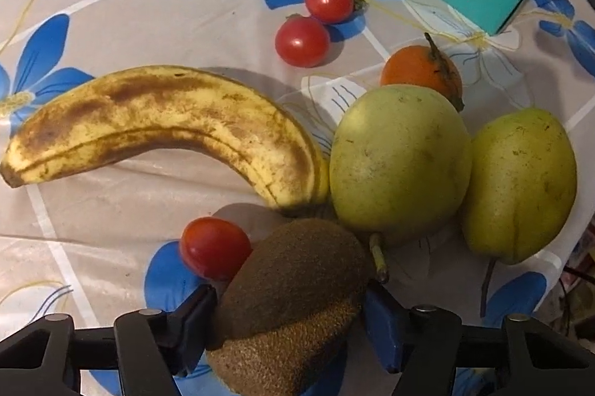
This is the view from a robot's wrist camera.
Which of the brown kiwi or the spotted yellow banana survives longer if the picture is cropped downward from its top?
the brown kiwi
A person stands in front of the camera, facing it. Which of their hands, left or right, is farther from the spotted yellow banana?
left
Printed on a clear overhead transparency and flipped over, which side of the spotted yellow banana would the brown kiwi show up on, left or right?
left
